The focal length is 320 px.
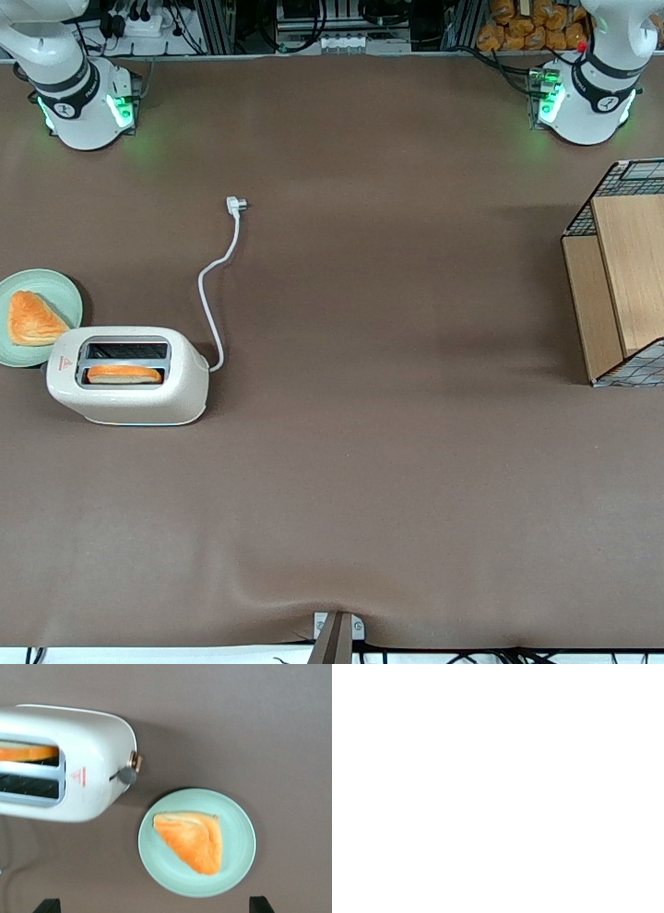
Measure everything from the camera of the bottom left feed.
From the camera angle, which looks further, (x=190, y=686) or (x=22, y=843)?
(x=22, y=843)

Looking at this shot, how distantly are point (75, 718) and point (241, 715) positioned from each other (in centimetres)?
25.2

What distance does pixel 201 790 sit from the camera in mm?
513

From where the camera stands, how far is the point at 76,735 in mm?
377

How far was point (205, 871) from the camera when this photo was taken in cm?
54.0

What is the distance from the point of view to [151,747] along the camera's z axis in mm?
530

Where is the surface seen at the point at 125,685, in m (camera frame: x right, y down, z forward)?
(-0.064, -0.165, 0.509)

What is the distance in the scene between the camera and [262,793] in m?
0.527

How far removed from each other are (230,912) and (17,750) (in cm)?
46.2

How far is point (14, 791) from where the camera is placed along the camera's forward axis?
0.416 m

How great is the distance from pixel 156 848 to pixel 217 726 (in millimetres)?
235

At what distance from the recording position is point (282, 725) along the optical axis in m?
0.494

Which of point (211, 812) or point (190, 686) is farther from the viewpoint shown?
point (211, 812)

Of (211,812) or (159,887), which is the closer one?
(211,812)

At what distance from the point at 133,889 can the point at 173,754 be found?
0.881 feet

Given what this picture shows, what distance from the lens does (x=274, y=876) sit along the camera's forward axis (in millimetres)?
563

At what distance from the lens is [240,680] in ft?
1.592

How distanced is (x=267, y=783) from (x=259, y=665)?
186mm

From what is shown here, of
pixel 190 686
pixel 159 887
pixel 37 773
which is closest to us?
pixel 37 773

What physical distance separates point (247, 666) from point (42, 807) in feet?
1.169

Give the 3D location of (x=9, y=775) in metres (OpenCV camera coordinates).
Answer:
(-0.203, -0.017, 0.422)

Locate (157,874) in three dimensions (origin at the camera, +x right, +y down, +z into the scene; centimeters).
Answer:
(-1.4, 15.4, 57.1)

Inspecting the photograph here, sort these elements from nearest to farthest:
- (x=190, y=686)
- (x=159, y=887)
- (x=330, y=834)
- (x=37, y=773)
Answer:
(x=37, y=773)
(x=190, y=686)
(x=330, y=834)
(x=159, y=887)
